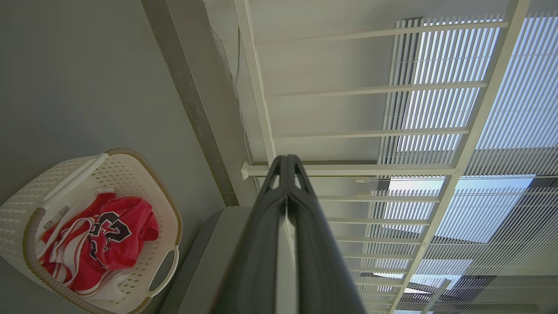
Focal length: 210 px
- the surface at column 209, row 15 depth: 81 centimeters
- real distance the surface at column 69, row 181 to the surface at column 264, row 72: 88 centimeters
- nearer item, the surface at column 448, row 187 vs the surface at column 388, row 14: the surface at column 388, row 14
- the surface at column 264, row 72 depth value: 101 centimeters
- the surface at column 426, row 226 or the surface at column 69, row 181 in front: the surface at column 69, row 181
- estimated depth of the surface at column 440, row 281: 158 centimeters
